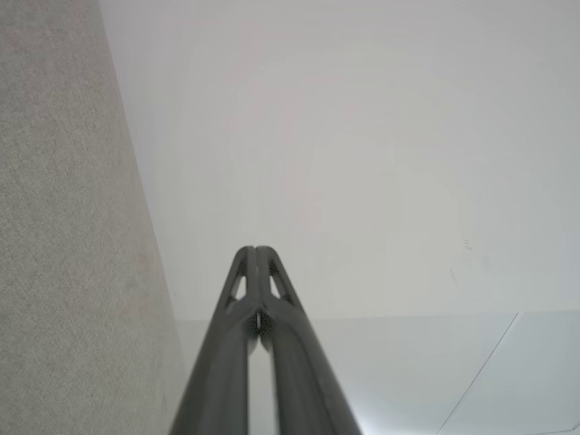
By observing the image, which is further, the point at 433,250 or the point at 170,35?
the point at 433,250

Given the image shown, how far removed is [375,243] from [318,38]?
0.408m

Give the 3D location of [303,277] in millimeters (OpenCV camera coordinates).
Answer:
(30, 137, 764)

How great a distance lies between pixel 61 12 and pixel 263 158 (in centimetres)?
38.7

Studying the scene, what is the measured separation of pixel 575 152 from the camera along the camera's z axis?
56.6 centimetres

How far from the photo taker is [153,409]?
1.306 feet

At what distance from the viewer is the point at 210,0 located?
0.435 metres

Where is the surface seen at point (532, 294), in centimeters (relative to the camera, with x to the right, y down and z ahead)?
(54.4, 17.3, 77.8)

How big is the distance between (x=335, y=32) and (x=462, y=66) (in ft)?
0.617

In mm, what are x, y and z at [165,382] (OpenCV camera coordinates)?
(-178, 236, 456)

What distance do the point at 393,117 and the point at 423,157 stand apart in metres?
0.091

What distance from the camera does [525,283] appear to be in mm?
754

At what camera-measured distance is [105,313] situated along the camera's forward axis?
278mm

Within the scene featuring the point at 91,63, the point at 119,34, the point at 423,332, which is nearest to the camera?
the point at 91,63

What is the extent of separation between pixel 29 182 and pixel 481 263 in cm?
77.9

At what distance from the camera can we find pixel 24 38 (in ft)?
0.586

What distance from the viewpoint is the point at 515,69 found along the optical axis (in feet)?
1.577

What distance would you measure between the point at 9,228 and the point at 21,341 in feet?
0.222

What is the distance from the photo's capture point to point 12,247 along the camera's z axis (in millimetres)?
170

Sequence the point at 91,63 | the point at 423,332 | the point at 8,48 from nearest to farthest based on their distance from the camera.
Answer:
the point at 8,48 → the point at 91,63 → the point at 423,332

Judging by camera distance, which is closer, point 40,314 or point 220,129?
point 40,314

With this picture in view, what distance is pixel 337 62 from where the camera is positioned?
0.489 metres

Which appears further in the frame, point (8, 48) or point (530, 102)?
point (530, 102)
